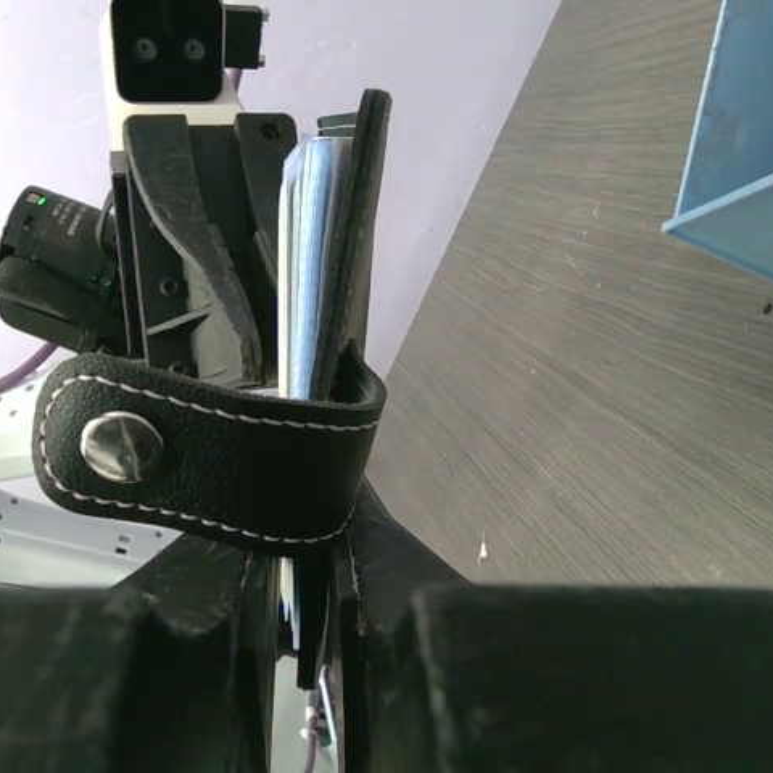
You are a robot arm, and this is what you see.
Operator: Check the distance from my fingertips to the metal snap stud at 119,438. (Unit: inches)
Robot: 2.8 inches
